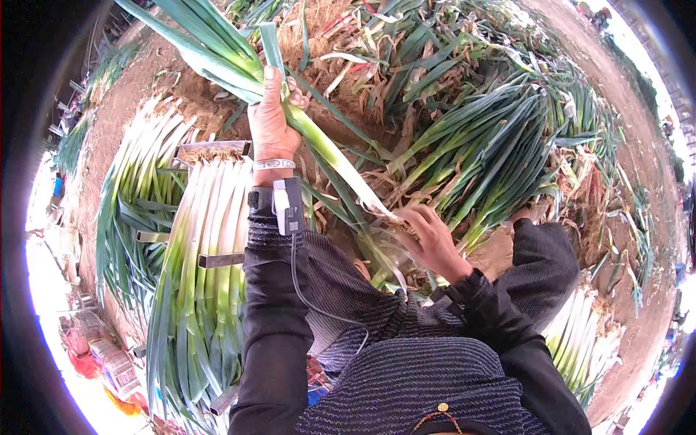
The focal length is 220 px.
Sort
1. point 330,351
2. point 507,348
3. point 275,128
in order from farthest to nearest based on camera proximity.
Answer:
point 330,351, point 507,348, point 275,128

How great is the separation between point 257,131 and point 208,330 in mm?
503

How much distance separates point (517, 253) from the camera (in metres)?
0.547

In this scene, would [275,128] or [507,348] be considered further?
[507,348]

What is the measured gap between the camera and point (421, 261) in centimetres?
38.2

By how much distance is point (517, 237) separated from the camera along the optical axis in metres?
0.607

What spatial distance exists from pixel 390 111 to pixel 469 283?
71.2 centimetres

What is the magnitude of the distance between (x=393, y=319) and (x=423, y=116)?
0.698 metres

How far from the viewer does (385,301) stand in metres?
0.412

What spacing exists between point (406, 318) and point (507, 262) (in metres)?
0.602

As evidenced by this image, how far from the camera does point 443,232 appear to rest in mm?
374

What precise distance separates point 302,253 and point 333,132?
656 mm

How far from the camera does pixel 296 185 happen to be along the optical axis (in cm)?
25.2

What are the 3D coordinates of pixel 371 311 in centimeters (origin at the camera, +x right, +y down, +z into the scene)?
(0.5, 16.2, 39.3)

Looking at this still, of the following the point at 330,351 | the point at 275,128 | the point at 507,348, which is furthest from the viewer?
the point at 330,351

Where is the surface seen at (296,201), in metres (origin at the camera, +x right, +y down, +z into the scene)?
(-0.087, -0.027, 0.257)

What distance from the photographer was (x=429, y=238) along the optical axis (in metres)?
0.362

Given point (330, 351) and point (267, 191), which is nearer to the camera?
point (267, 191)

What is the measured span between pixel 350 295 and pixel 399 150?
0.589m

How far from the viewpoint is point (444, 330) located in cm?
38.1

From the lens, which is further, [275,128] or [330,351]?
[330,351]

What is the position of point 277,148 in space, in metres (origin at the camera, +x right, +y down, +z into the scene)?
(-0.121, -0.101, 0.266)

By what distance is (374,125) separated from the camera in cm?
80.9
